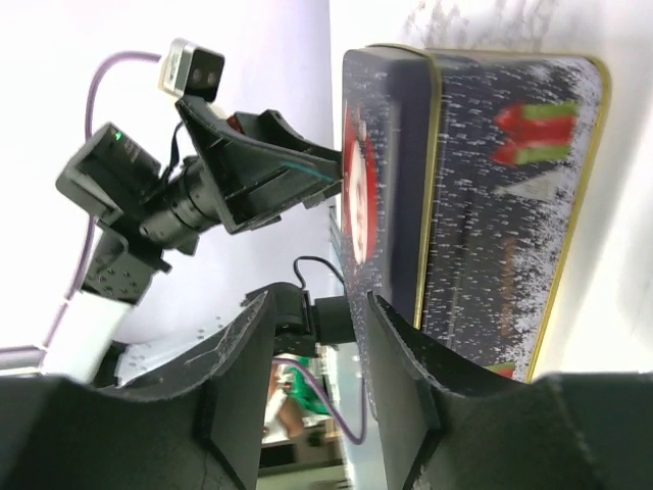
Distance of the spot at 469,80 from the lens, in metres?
0.121
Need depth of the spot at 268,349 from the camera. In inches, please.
5.1
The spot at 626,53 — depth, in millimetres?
120
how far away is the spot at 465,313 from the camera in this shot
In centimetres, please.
15.9
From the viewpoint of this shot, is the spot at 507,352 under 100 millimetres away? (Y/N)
N.
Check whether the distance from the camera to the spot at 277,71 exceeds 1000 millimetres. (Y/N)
N.
